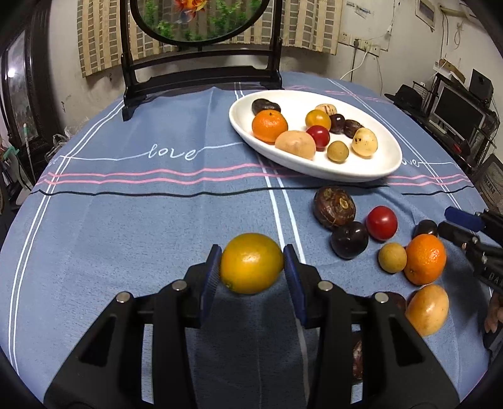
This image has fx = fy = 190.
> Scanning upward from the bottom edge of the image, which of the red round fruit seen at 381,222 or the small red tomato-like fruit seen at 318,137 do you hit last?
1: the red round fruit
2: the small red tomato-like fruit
2
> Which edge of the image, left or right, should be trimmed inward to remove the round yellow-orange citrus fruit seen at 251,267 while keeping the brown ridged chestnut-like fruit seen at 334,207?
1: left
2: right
1
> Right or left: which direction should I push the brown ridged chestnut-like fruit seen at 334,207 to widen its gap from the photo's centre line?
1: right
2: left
1
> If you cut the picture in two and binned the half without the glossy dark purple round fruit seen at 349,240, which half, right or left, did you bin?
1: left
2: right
1
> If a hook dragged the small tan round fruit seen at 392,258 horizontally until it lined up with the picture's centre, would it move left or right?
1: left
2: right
1
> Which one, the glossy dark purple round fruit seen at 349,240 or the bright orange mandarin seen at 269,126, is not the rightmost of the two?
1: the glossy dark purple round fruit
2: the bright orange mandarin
2
